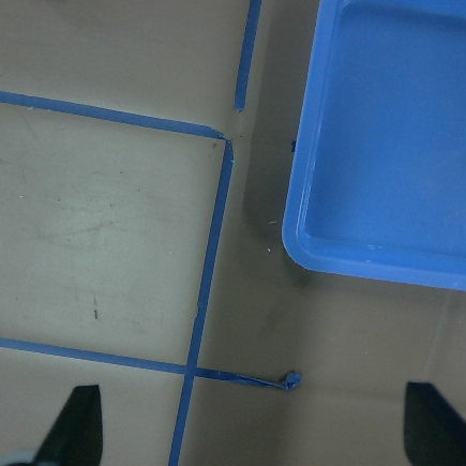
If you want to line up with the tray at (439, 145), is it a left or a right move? That's right.
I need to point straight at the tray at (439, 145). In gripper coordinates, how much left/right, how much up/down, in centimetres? The gripper should go 19 cm right and 9 cm up.
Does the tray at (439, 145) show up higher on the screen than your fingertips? Yes.
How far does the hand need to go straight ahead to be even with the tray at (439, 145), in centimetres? Roughly 31 cm.
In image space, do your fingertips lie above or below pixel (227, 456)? The fingertips appear above pixel (227, 456) in the image.
